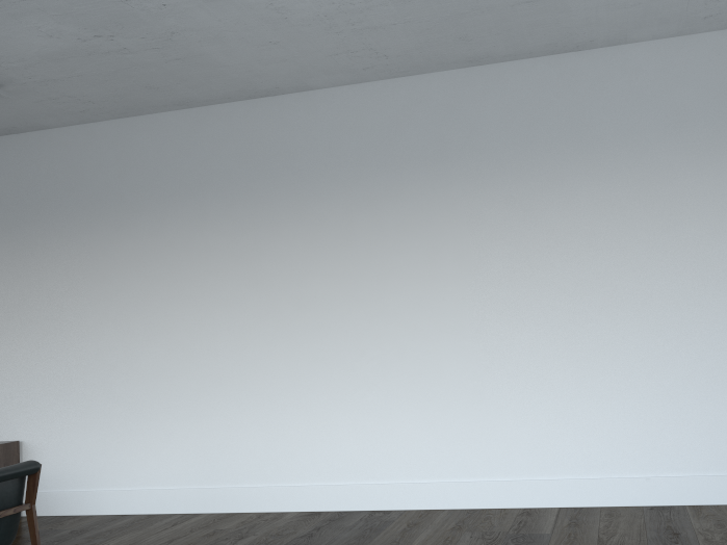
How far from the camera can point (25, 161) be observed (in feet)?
25.8

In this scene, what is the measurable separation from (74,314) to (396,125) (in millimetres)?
3102

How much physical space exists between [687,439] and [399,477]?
2.03 metres

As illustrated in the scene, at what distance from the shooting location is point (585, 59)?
262 inches

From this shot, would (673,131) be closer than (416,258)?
Yes

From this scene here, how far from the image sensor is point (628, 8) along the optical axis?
5.85 metres

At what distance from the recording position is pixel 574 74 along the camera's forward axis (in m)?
6.66

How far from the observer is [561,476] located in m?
6.53

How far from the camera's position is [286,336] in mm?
7130

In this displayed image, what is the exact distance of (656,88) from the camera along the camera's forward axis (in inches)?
256

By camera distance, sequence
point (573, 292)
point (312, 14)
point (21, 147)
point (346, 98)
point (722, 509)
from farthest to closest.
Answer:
point (21, 147) > point (346, 98) > point (573, 292) > point (722, 509) > point (312, 14)

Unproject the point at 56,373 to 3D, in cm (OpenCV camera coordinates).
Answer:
(-254, 84, 765)

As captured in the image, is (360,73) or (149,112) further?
(149,112)

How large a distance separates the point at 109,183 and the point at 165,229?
659 millimetres

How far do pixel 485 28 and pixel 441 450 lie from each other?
300 cm

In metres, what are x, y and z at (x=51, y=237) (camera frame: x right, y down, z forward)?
(-2.63, -0.29, 7.74)

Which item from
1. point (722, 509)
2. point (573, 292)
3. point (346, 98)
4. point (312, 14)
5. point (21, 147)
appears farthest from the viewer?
point (21, 147)

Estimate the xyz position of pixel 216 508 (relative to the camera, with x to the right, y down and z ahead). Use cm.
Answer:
(-114, 182, 719)

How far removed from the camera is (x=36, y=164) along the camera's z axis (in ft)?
25.7

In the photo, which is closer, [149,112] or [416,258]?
[416,258]

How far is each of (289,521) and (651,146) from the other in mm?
3693

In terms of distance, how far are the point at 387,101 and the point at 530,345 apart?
2.13 m

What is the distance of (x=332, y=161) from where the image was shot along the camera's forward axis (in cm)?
712
